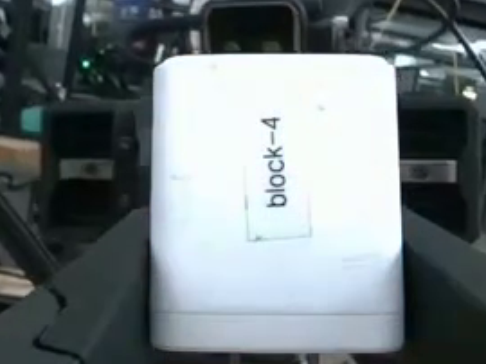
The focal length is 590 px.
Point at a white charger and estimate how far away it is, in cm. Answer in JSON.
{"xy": [276, 213], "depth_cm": 8.8}
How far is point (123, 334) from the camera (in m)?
0.07
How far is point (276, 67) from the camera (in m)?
0.09
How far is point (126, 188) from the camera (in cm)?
23.6
